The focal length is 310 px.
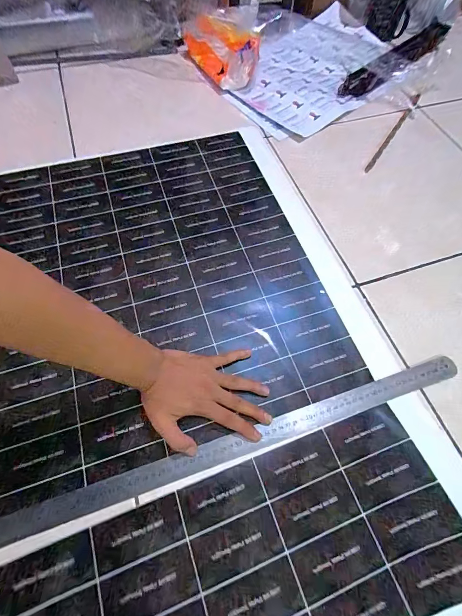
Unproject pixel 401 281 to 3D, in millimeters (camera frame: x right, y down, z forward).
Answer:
(285, -45, 519)

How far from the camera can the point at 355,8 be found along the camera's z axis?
855mm

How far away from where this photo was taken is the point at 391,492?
0.37m

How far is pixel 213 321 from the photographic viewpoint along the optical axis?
472 millimetres

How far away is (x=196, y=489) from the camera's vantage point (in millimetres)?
368

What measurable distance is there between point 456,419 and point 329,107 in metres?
0.69

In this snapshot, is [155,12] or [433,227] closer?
[433,227]

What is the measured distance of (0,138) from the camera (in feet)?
2.49

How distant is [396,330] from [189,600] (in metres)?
0.43

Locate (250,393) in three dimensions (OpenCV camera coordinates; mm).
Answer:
(27, 117, 420)

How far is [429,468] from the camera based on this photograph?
37.8 centimetres

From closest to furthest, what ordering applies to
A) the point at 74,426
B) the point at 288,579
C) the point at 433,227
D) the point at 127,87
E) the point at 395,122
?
the point at 288,579
the point at 74,426
the point at 433,227
the point at 395,122
the point at 127,87

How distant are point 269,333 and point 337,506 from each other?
9.08 inches

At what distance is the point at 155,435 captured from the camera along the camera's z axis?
15.48 inches

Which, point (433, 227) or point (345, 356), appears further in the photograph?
point (433, 227)

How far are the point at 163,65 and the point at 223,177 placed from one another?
0.43 meters

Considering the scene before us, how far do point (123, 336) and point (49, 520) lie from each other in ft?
0.75

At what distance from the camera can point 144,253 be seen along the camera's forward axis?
0.52 meters

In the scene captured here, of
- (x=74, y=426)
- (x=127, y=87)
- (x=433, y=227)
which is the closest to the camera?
(x=74, y=426)

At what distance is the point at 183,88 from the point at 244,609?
97.6 centimetres

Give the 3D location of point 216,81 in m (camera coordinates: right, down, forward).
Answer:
(-0.035, -0.538, 0.733)

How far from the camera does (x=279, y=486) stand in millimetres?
372

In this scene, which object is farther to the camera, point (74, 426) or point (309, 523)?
point (74, 426)
